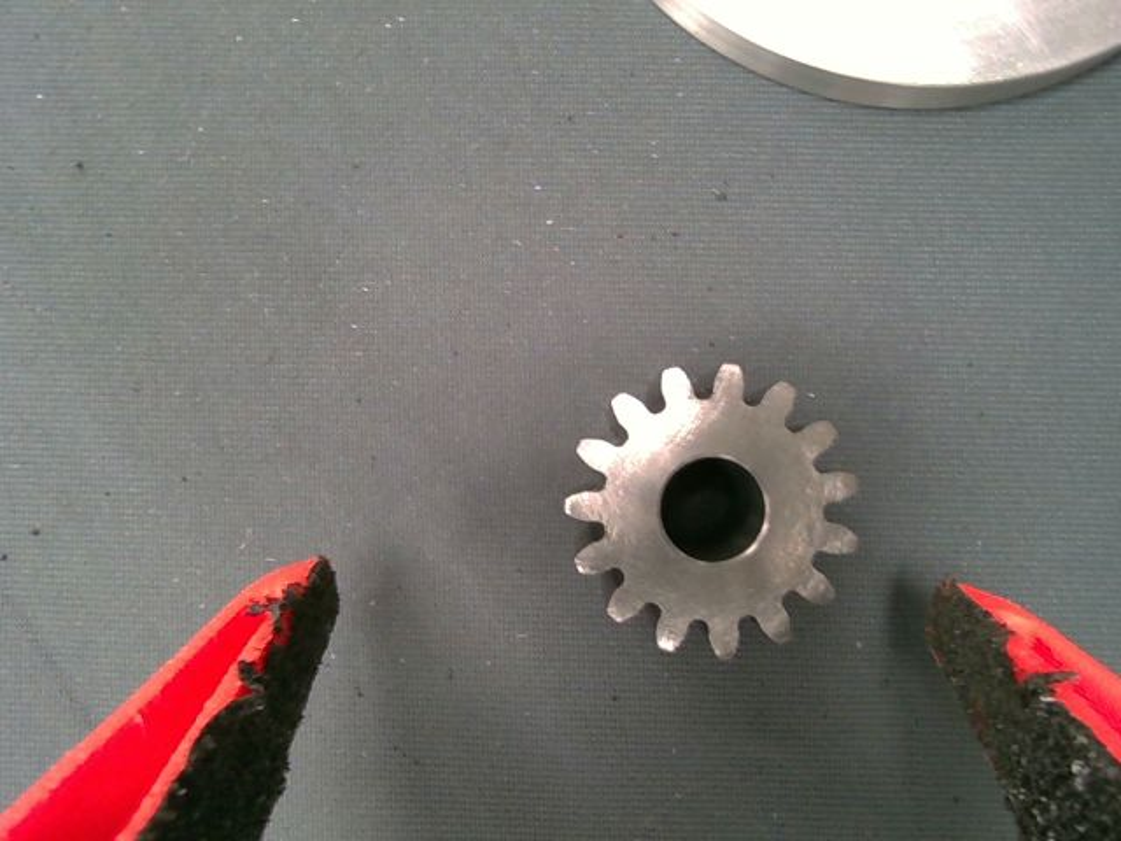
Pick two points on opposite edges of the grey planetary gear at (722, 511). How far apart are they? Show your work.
Actual size ≈ 3.6 cm
Opposite edges: (566, 511), (824, 511)
Size in pixels = 824 − 566 = 258 px
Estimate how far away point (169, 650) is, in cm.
11.9
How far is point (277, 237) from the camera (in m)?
0.12
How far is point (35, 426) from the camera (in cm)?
12.1
